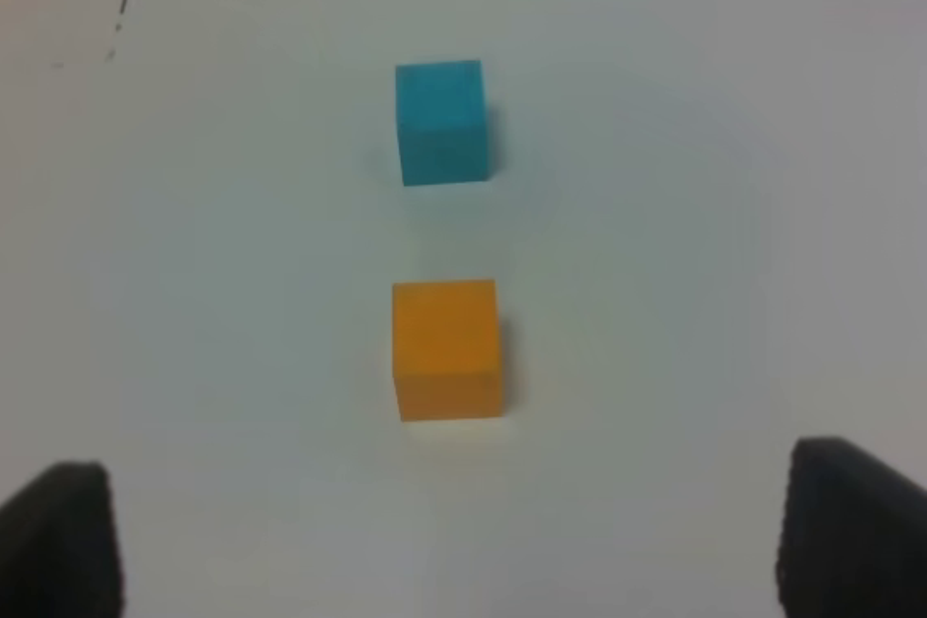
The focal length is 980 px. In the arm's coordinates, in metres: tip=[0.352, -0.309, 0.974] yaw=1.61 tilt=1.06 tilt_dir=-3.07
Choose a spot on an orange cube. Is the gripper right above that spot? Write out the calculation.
Orange cube: pixel (448, 349)
Spot straight below the gripper: below the image
Error right in the image ≈ 0.002 m
Error up in the image ≈ 0.147 m
Image right, in the arm's axes = (cos(yaw), sin(yaw)) = (cos(1.61), sin(1.61)) = (-0.039, 0.999)
Image up, in the arm's axes = (-sin(yaw), cos(yaw)) = (-0.999, -0.039)
Move = error right × image right + error up × image up = 0.002 × (-0.039, 0.999) + 0.147 × (-0.999, -0.039) = (-0.147, -0.004) m
Goal = tip + move = (0.352, -0.309) + (-0.147, -0.004) = (0.205, -0.313) m
Length of the move = √((-0.147)² + (-0.004)²) = 0.147 m
Lined up (within 0.02 m)? 0.147 ≥ 0.02, so no
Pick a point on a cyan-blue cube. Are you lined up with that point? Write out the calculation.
Cyan-blue cube: pixel (442, 123)
Spot straight below the gripper: below the image
Error right in the image ≈ 0.003 m
Error up in the image ≈ 0.262 m
Image right, in the arm's axes = (cos(yaw), sin(yaw)) = (cos(1.61), sin(1.61)) = (-0.039, 0.999)
Image up, in the arm's axes = (-sin(yaw), cos(yaw)) = (-0.999, -0.039)
Move = error right × image right + error up × image up = 0.003 × (-0.039, 0.999) + 0.262 × (-0.999, -0.039) = (-0.262, -0.007) m
Goal = tip + move = (0.352, -0.309) + (-0.262, -0.007) = (0.090, -0.316) m
Length of the move = √((-0.262)² + (-0.007)²) = 0.262 m
Lined up (within 0.02 m)? 0.262 ≥ 0.02, so no
